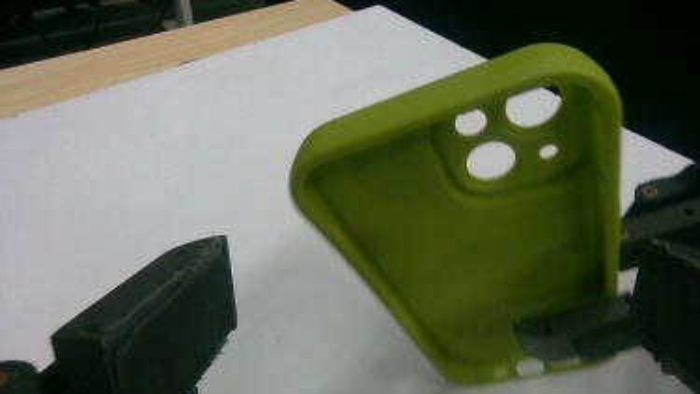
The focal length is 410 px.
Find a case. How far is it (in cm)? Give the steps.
Pixel: (467, 232)
Edges: (372, 288), (617, 92)
Size in pixels = sqrt((617 - 372)^2 + (288 - 92)^2) = 314 px
Real size ≈ 7.9 cm
Distance = focal length * real size / size in pixels = 410 * 7.9 / 314 = 10.3 cm
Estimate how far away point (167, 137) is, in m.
0.278
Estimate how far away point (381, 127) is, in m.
0.085
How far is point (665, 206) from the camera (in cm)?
14.3
